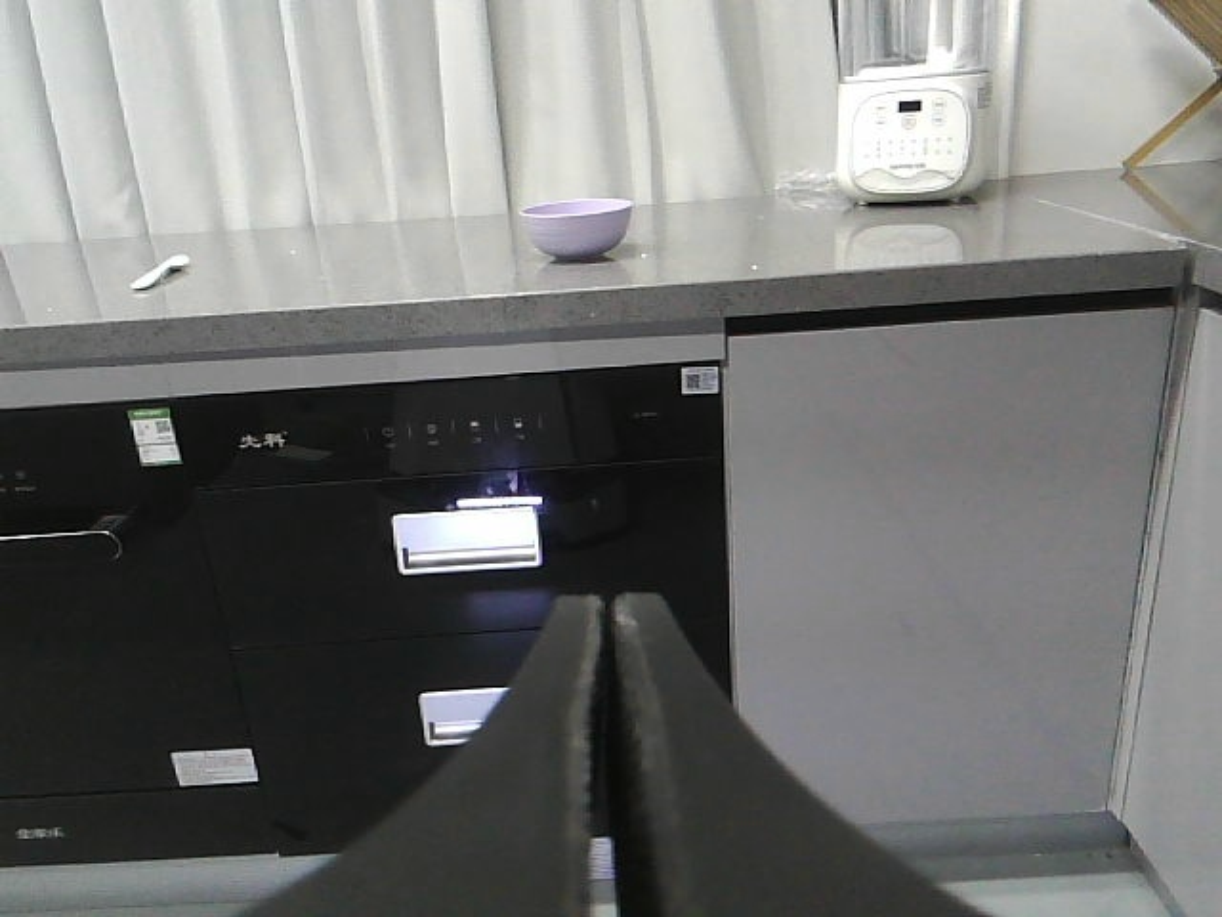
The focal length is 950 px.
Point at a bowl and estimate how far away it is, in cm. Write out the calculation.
Pixel: (569, 230)
Edge pixels: (527, 229), (625, 229)
Size in pixels = 625 - 527 = 98 px
Real size ~ 11.1 cm
Distance from the camera = focal length * real size / size in pixels = 950 * 11.1 / 98 = 107.6 cm
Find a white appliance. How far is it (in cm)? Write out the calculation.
Pixel: (913, 142)
Edge pixels: (839, 101), (990, 101)
Size in pixels = 990 - 839 = 151 px
Real size ~ 19.3 cm
Distance from the camera = focal length * real size / size in pixels = 950 * 19.3 / 151 = 121.4 cm
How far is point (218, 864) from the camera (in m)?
1.262
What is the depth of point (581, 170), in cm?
155.6
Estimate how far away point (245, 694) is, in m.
1.159
